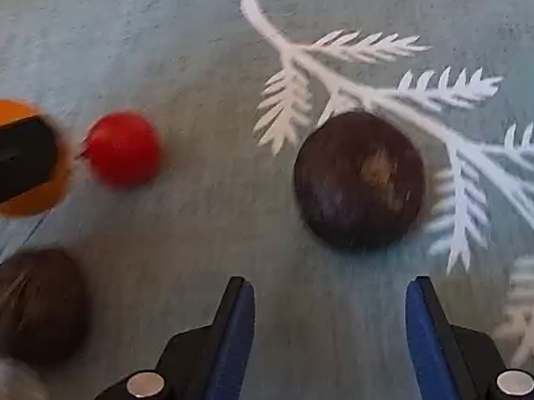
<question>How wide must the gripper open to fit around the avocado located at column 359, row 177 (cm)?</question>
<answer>3.9</answer>
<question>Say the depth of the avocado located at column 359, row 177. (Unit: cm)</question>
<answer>13.6</answer>
